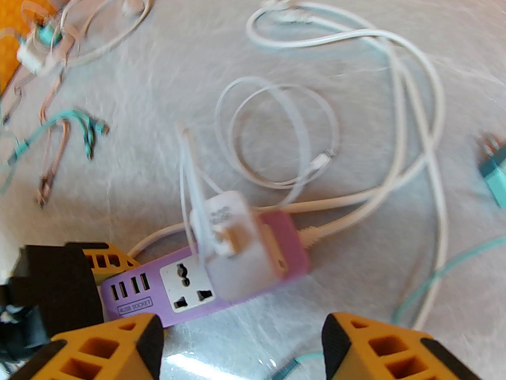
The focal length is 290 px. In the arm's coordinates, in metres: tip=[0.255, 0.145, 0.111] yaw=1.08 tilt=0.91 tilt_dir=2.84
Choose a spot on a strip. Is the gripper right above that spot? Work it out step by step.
Strip: pixel (199, 285)
Going straight down, the gripper lands at: (277, 306)
Gap right in the picture ≈ -0.047 m
Gap up in the picture ≈ 0.017 m
Picture right, in the arm's axes = (cos(yaw), sin(yaw)) = (cos(1.08), sin(1.08)) = (0.471, 0.882)
Picture up, in the arm's axes = (-sin(yaw), cos(yaw)) = (-0.882, 0.471)
Move = gap right * picture right + gap up * picture up = -0.047 * (0.471, 0.882) + 0.017 * (-0.882, 0.471) = (-0.037, -0.033) m
Goal = tip + move = (0.255, 0.145) + (-0.037, -0.033) = (0.218, 0.112) m
Distance to move = sqrt((-0.037)^2 + (-0.033)^2) = 0.050 m
Lined up (within 0.02 m)? 0.050 >= 0.02, so no
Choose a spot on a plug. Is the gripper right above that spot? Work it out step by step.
Plug: pixel (233, 238)
Going straight down, the gripper lands at: (277, 306)
Gap right in the picture ≈ -0.012 m
Gap up in the picture ≈ 0.037 m
Picture right, in the arm's axes = (cos(yaw), sin(yaw)) = (cos(1.08), sin(1.08)) = (0.471, 0.882)
Picture up, in the arm's axes = (-sin(yaw), cos(yaw)) = (-0.882, 0.471)
Move = gap right * picture right + gap up * picture up = -0.012 * (0.471, 0.882) + 0.037 * (-0.882, 0.471) = (-0.038, 0.007) m
Goal = tip + move = (0.255, 0.145) + (-0.038, 0.007) = (0.217, 0.152) m
Distance to move = sqrt((-0.038)^2 + 0.007^2) = 0.039 m
Lined up (within 0.02 m)? 0.039 >= 0.02, so no
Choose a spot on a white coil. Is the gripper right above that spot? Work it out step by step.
White coil: pixel (280, 135)
Going straight down, the gripper lands at: (277, 306)
Gap right in the picture ≈ 0.009 m
Gap up in the picture ≈ 0.135 m
Picture right, in the arm's axes = (cos(yaw), sin(yaw)) = (cos(1.08), sin(1.08)) = (0.471, 0.882)
Picture up, in the arm's axes = (-sin(yaw), cos(yaw)) = (-0.882, 0.471)
Move = gap right * picture right + gap up * picture up = 0.009 * (0.471, 0.882) + 0.135 * (-0.882, 0.471) = (-0.115, 0.072) m
Goal = tip + move = (0.255, 0.145) + (-0.115, 0.072) = (0.140, 0.217) m
Distance to move = sqrt((-0.115)^2 + 0.072^2) = 0.136 m
Lined up (within 0.02 m)? 0.136 >= 0.02, so no
